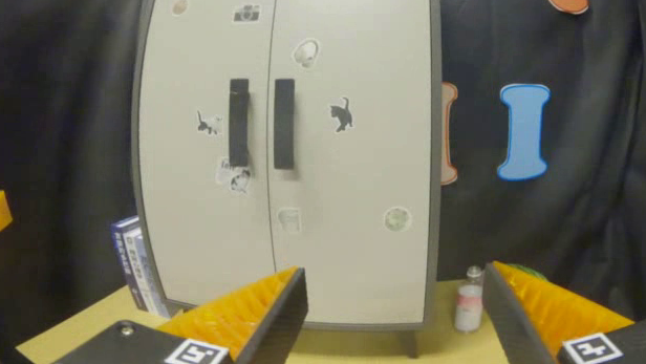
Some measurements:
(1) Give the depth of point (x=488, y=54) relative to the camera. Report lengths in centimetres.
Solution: 76.9 centimetres.
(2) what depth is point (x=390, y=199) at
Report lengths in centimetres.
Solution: 51.7 centimetres.
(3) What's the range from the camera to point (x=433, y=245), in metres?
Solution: 0.523 metres.
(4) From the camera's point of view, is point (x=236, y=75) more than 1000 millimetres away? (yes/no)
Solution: No.
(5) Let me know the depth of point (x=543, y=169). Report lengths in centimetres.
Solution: 82.5 centimetres.
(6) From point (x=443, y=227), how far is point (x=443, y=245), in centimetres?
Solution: 7.4 centimetres.
